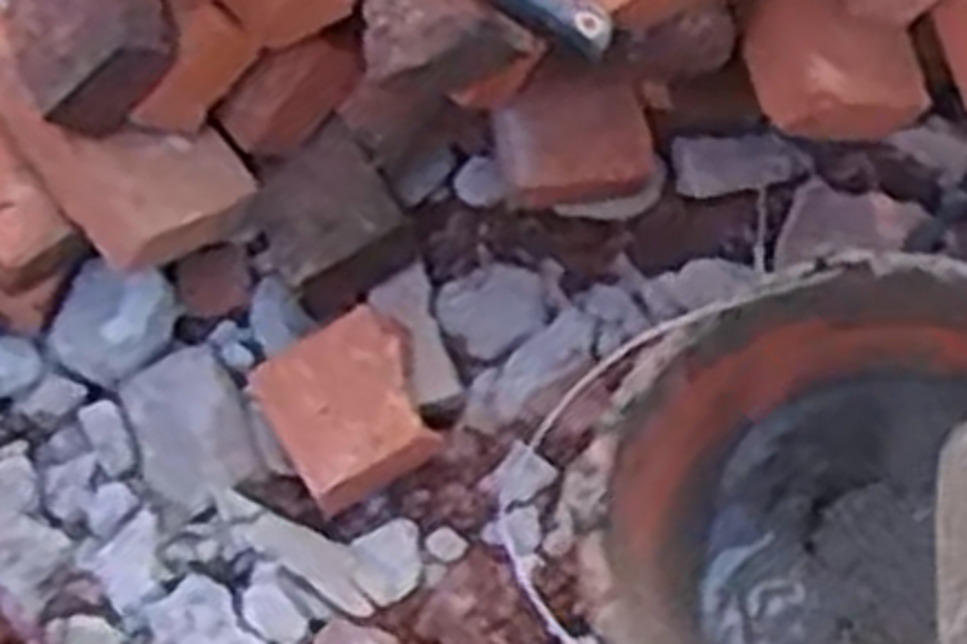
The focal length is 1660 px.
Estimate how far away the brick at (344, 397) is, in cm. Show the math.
Endpoints: (308, 334), (395, 480)
Actual size ≈ 9.0 cm
Size in the image = √((395 - 308)² + (480 - 334)²) = 170 px
Depth = focal length · actual size / size in the image = 1660 · 9.0 / 170 = 87.9 cm
